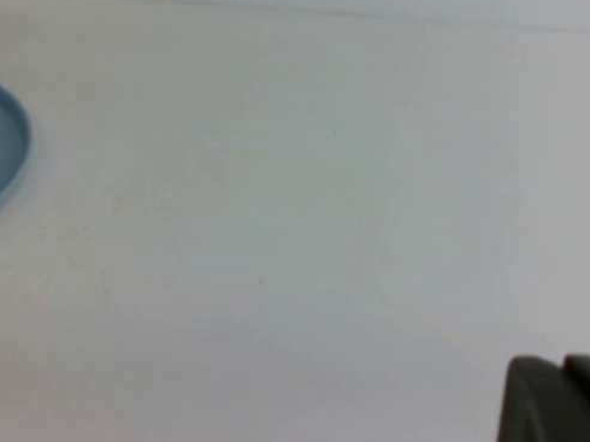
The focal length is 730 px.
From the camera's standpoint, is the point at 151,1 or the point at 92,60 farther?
the point at 151,1

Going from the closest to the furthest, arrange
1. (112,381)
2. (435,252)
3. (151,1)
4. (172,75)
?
(112,381) → (435,252) → (172,75) → (151,1)

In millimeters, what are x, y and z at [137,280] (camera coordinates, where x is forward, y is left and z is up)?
(344, 74, -28)

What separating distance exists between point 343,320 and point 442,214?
0.334 ft

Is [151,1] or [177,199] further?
[151,1]

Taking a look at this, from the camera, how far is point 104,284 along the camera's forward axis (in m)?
0.339

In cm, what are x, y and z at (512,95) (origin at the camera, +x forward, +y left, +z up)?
(51.4, -15.0, 8.7)

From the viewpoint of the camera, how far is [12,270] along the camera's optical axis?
1.115 ft

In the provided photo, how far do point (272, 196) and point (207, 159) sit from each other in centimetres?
4.8

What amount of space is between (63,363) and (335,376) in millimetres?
115

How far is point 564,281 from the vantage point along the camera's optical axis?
1.236 ft

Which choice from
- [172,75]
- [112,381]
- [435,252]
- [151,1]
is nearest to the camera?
[112,381]

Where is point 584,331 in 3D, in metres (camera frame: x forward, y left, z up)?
(0.352, -0.136, -0.052)

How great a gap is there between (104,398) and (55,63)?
0.273 meters

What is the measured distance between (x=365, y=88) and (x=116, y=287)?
0.794 feet

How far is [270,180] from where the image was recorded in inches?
16.27

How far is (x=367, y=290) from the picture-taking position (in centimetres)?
35.6

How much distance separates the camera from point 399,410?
1.004 feet

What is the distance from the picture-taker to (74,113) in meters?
0.442

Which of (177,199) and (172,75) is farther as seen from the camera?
(172,75)

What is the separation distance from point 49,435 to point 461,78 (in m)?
0.372

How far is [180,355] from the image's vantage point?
1.029 ft

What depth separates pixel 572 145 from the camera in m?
0.474
